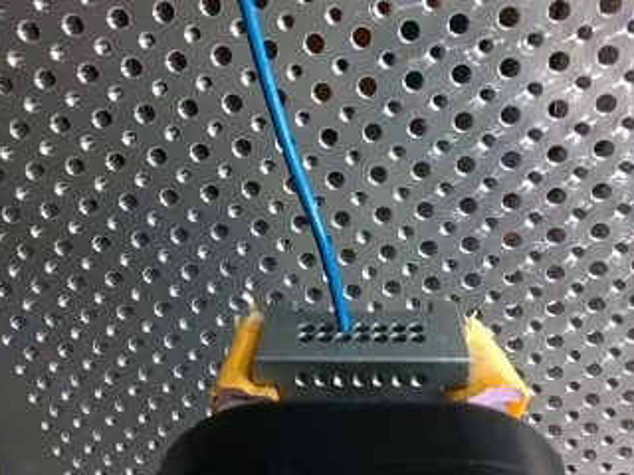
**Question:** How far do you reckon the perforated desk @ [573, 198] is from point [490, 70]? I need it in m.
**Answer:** That's roughly 0.07 m.

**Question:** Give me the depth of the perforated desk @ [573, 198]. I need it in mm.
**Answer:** Maybe 271 mm.

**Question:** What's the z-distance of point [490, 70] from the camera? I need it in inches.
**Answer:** About 10 in.

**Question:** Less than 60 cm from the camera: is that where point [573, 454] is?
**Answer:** Yes.

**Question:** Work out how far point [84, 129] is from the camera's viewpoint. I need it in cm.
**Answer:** Depth: 28 cm.

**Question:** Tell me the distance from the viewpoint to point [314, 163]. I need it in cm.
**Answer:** Maybe 28 cm.

